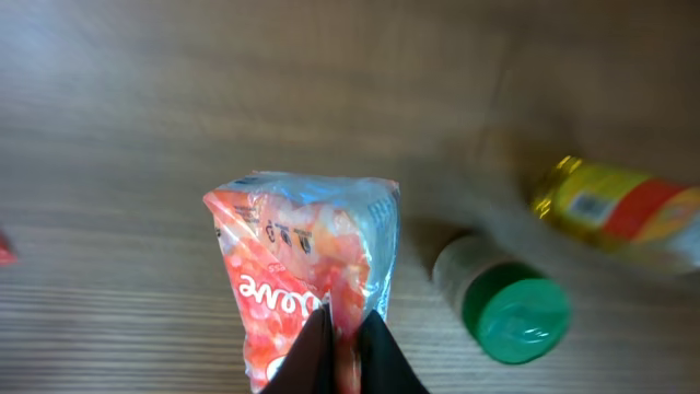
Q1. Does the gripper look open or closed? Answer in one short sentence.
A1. The gripper looks partly open, with a narrow gap between its two dark tips.

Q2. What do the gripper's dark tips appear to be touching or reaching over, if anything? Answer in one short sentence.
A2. They are over the lower part of a red and white plastic packet, though it isn't clear whether they are touching it.

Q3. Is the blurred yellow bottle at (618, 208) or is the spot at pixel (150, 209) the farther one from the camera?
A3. The spot at pixel (150, 209)

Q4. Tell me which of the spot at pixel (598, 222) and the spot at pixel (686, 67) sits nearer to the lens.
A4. The spot at pixel (598, 222)

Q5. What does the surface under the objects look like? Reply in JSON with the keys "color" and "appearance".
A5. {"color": "brown", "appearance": "flat and wood-like"}

